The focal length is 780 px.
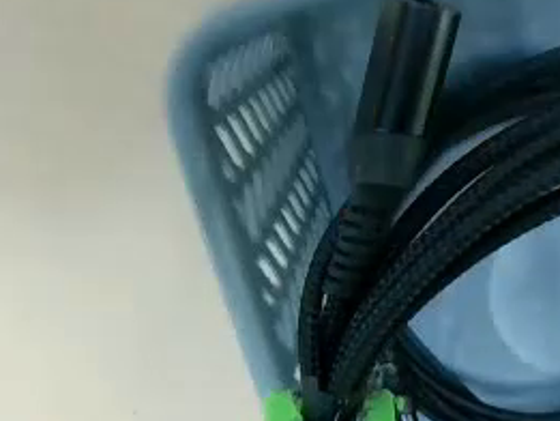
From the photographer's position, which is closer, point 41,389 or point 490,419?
point 490,419

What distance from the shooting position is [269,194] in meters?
0.224

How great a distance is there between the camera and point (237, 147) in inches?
7.91

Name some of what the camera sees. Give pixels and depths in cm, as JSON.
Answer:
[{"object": "basket", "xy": [228, 170], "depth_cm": 19.0}]

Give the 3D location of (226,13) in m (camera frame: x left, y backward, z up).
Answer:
(0.012, -0.164, 0.042)

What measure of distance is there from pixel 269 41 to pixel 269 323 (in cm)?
10.1

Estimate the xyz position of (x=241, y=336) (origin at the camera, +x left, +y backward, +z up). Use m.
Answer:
(0.010, -0.193, -0.032)

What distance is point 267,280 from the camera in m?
0.205

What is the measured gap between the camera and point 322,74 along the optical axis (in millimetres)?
289

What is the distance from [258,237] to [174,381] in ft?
0.568

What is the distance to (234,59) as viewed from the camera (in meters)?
0.207

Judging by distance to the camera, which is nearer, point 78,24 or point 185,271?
point 78,24

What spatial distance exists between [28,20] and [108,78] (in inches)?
1.65

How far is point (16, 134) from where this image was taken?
1.047 feet

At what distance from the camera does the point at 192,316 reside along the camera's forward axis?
34.1 centimetres

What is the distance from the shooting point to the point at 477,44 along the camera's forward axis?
0.915 feet
